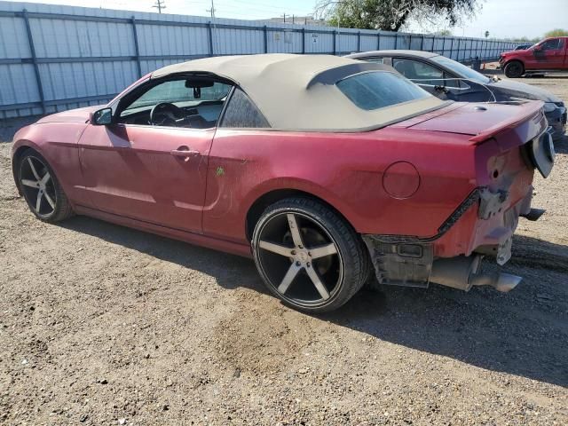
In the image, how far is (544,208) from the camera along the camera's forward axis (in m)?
5.04

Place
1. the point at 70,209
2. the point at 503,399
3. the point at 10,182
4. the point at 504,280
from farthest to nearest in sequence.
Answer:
1. the point at 10,182
2. the point at 70,209
3. the point at 504,280
4. the point at 503,399

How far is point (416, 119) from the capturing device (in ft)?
9.65

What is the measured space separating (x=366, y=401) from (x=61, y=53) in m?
11.5

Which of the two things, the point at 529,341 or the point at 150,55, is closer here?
the point at 529,341

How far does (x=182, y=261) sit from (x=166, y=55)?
1105 centimetres

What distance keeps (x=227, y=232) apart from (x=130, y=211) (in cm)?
106

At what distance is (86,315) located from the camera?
10.5 feet

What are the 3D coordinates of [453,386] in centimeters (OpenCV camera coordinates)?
(87, 89, 242)

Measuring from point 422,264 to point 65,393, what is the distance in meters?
2.04

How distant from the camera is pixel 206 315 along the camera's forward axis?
10.3 feet

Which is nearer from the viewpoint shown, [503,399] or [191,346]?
[503,399]

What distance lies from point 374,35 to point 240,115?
78.0ft

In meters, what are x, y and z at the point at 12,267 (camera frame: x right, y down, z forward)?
(-2.25, 0.45, 3.92)

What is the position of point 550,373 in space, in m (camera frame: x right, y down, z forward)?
(1.42, 0.85, 2.51)

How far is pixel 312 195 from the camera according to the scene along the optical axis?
2898 millimetres

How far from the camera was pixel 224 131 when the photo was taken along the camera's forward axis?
3240 millimetres

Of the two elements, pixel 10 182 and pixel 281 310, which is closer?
pixel 281 310

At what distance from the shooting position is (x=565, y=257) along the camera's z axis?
3.78m

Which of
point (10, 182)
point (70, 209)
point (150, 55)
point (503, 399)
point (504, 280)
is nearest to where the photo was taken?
point (503, 399)

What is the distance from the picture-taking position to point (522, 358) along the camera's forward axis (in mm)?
2631

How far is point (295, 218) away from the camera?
2.96 m

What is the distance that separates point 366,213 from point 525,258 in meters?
1.92
